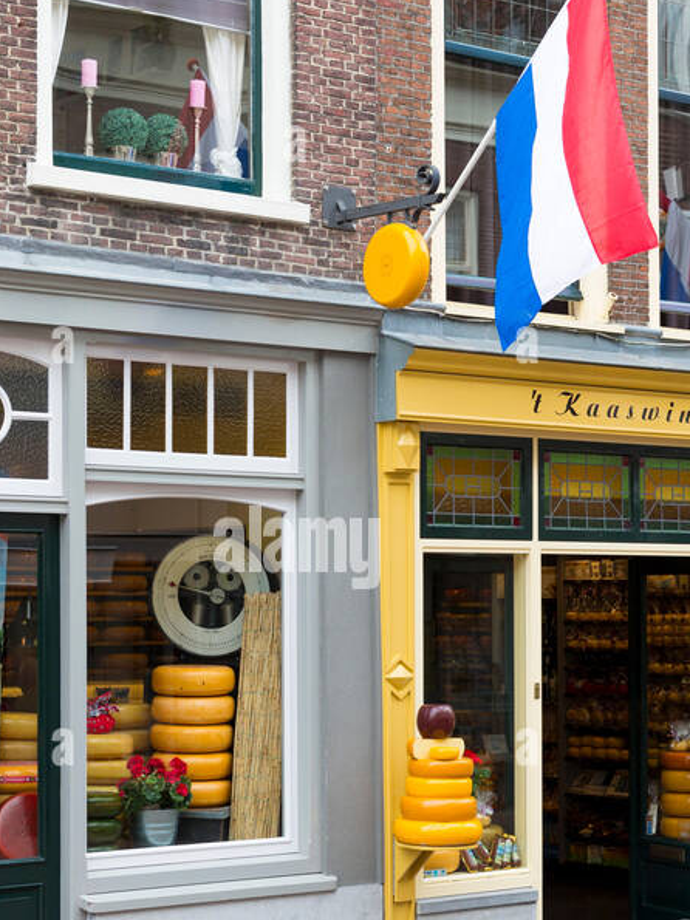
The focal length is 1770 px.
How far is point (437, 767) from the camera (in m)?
10.484
